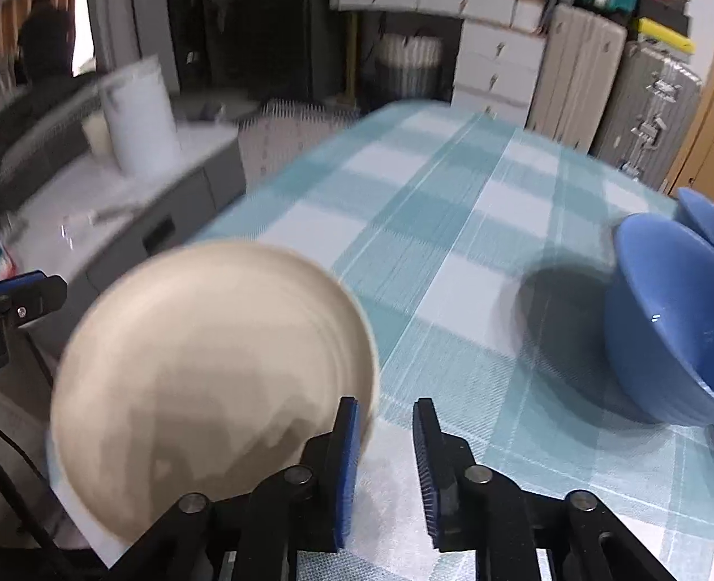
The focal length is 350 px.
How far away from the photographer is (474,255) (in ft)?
0.882

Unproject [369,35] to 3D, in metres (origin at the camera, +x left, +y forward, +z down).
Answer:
(-0.034, 1.458, -1.335)

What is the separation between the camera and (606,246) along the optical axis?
0.286m

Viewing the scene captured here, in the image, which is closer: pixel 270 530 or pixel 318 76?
pixel 270 530

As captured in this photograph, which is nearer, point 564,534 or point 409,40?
point 564,534

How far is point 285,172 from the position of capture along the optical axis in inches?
14.01

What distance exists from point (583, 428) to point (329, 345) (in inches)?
6.56

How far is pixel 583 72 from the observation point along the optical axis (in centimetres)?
92.8

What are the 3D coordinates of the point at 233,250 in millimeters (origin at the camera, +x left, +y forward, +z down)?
(84, 224, -28)

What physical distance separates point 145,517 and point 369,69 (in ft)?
6.316

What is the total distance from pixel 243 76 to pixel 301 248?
6.906 ft

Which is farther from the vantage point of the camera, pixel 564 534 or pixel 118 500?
pixel 118 500

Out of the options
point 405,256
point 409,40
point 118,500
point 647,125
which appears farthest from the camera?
point 409,40

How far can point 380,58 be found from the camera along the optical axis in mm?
1371

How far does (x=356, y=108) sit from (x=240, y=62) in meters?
0.841

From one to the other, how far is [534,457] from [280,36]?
2005mm

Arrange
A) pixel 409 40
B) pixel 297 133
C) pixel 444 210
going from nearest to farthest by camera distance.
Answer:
pixel 444 210
pixel 409 40
pixel 297 133

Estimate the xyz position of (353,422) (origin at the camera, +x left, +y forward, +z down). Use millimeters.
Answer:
(1, 99, 39)

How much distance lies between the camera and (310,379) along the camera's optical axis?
185 millimetres

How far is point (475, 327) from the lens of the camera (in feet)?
0.731

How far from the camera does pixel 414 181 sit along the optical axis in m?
0.341

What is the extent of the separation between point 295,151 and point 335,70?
2.395ft

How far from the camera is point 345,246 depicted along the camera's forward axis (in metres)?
0.275
